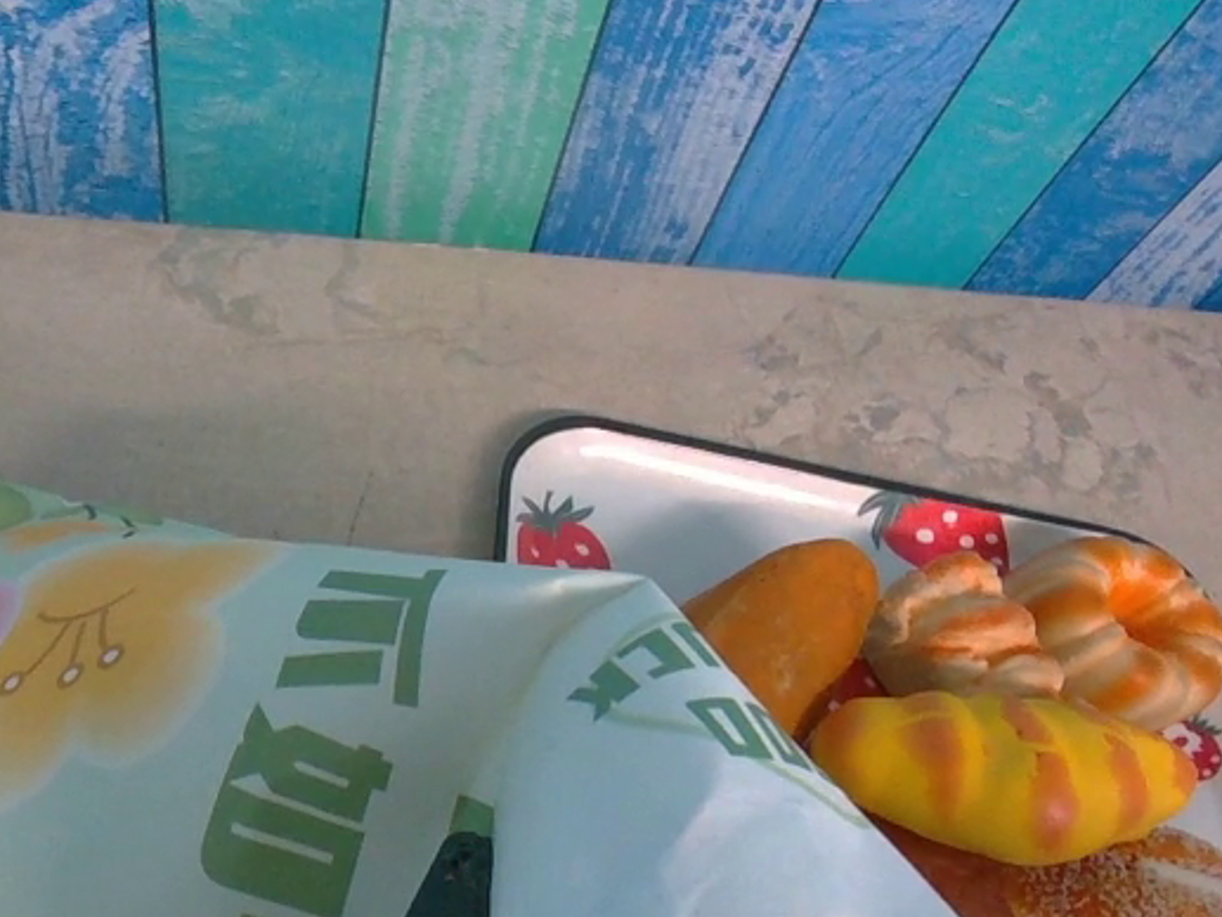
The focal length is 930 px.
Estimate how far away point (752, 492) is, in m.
0.421
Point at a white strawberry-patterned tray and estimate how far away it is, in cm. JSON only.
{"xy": [679, 511], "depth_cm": 41.1}
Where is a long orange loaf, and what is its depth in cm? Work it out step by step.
Position in the image: (1010, 778)
Edges: (994, 857), (1009, 697)
Size in pixels = √((1009 − 994)² + (857 − 697)²) = 161 px
Actual size ≈ 5.3 cm
Distance from the camera = focal length × actual size / size in pixels = 930 × 5.3 / 161 = 30.6 cm
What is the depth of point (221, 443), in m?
0.381
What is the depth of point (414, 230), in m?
0.481
